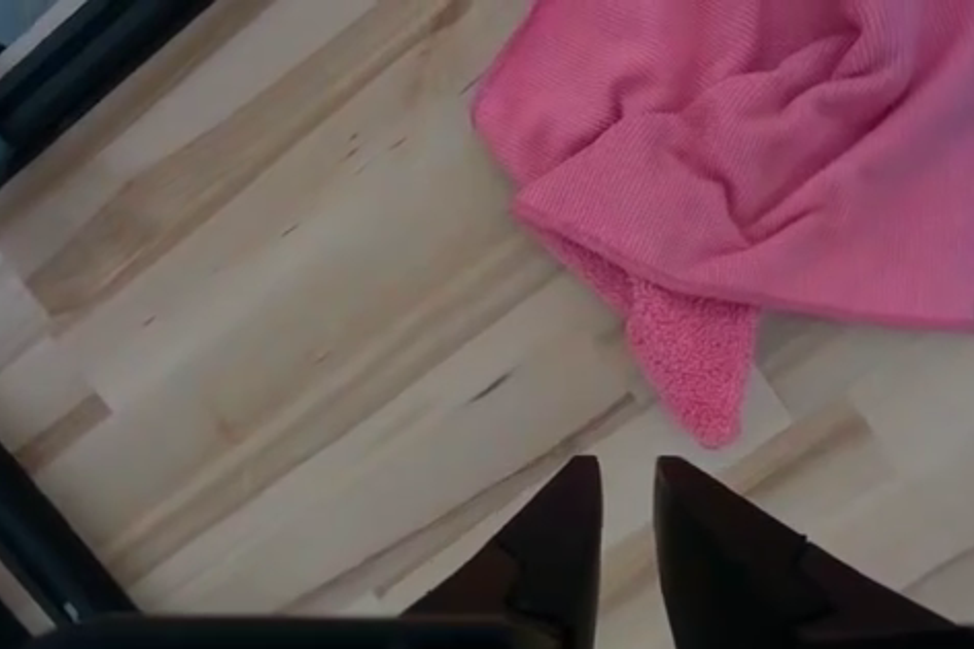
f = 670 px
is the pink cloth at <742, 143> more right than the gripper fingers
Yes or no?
yes
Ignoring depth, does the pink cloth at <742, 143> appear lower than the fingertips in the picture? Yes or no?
no
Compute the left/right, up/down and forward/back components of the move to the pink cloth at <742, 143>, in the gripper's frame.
right 5.7 centimeters, up 5.3 centimeters, forward 17.6 centimeters
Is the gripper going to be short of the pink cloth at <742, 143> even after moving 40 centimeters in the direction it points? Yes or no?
no
